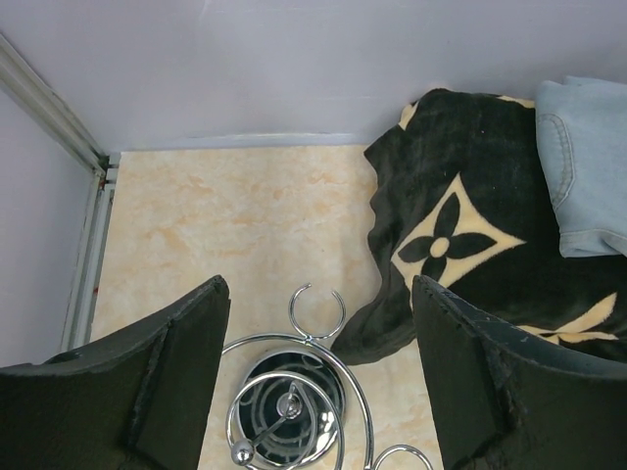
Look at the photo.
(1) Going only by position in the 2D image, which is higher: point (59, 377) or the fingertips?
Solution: The fingertips.
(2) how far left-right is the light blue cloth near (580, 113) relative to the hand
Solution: 11.0 inches right.
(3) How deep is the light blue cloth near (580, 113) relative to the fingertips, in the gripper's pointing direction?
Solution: 11.2 inches.
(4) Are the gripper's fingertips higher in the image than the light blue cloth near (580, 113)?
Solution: No.
